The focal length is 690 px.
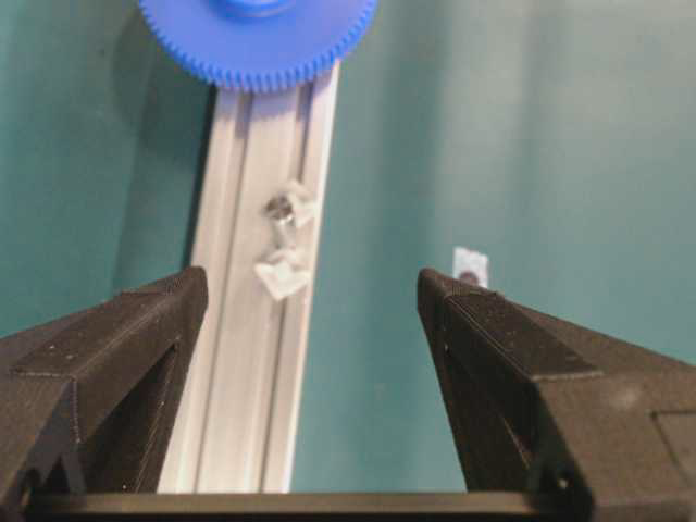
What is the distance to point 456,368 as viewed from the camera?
141 millimetres

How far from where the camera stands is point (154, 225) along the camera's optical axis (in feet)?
1.104

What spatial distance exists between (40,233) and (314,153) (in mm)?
139

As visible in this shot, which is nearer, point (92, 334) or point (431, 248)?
point (92, 334)

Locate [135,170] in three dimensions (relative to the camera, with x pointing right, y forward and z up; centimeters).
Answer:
(-9.9, 34.3, 4.3)

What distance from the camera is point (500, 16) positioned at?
1.164 feet

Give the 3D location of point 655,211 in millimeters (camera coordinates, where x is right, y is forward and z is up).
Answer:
(158, 342, 22)

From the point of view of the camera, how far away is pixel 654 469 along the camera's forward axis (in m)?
0.078

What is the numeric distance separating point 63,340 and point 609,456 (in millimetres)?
81

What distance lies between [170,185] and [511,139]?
0.172m

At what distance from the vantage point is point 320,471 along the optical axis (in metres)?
0.313

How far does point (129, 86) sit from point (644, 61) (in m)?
0.263

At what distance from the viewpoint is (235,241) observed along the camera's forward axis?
31.4 centimetres

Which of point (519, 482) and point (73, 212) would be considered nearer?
point (519, 482)

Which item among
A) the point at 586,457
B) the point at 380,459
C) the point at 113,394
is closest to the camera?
the point at 586,457

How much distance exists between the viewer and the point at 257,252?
0.312 meters

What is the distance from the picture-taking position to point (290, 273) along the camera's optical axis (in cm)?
30.6

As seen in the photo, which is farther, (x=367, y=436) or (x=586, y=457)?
(x=367, y=436)

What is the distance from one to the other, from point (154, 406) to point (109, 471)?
15 mm

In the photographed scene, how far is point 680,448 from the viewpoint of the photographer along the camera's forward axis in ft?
0.276

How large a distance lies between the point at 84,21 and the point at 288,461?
0.245 m

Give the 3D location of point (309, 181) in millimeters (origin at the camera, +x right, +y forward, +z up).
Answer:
(-12, 323, 35)

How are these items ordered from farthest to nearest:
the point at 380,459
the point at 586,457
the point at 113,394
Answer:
the point at 380,459
the point at 113,394
the point at 586,457
